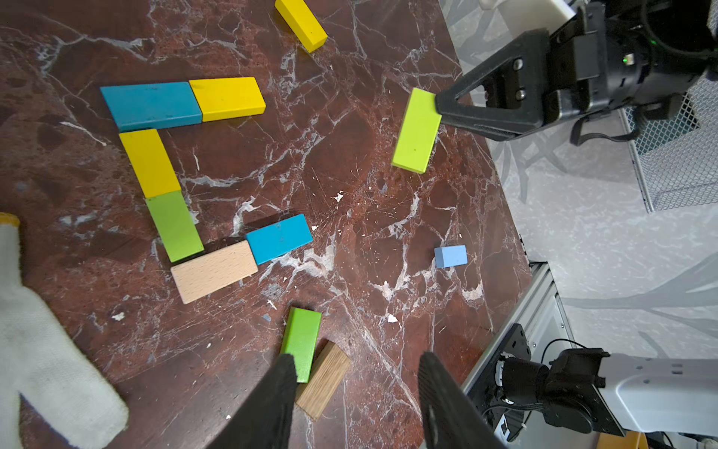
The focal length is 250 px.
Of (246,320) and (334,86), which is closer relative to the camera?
(246,320)

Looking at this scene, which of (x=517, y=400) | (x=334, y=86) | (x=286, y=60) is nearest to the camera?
(x=286, y=60)

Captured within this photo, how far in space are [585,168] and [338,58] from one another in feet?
1.71

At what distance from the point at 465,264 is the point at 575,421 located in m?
0.22

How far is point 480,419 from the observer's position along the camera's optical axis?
0.06 m

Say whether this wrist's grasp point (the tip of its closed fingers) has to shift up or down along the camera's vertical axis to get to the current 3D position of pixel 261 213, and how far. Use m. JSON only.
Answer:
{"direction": "up", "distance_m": 0.060}

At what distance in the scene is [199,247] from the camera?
20.8 centimetres

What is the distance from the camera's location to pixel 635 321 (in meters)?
0.53

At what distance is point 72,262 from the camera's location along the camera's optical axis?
0.577 ft

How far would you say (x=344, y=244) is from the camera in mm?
301

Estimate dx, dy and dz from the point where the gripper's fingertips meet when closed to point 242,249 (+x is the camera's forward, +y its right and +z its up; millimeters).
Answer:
(129, -102, 28)

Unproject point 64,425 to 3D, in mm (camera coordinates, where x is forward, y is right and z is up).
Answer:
(158, -185, -119)

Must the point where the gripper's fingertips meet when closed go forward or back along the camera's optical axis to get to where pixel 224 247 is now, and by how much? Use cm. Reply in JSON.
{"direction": "forward", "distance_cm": 12.1}

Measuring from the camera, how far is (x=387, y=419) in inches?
11.66

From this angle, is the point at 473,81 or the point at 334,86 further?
the point at 334,86

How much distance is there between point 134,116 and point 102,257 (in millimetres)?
103

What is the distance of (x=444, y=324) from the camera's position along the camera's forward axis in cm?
37.7

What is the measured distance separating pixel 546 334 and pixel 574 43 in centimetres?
57.5

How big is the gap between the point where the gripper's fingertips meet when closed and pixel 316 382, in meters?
0.18

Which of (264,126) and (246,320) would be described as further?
(264,126)

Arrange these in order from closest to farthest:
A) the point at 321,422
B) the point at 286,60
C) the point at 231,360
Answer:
the point at 231,360
the point at 321,422
the point at 286,60

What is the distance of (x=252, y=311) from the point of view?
0.23m

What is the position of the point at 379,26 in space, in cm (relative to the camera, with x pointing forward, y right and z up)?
(40.3, 3.5, 29.5)

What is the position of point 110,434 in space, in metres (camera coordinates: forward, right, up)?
(0.167, -0.165, -0.132)

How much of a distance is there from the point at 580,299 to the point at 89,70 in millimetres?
879

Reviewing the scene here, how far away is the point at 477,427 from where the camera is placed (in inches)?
2.41

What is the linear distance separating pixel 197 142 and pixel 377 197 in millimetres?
211
